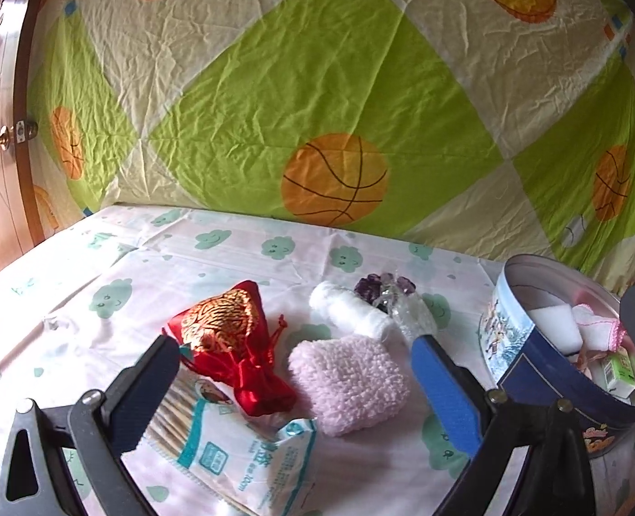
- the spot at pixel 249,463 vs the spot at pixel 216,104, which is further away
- Probably the spot at pixel 216,104.
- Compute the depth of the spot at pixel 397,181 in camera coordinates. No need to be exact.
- 36 centimetres or so.
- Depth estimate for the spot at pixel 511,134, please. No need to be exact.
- Maybe 30 centimetres.
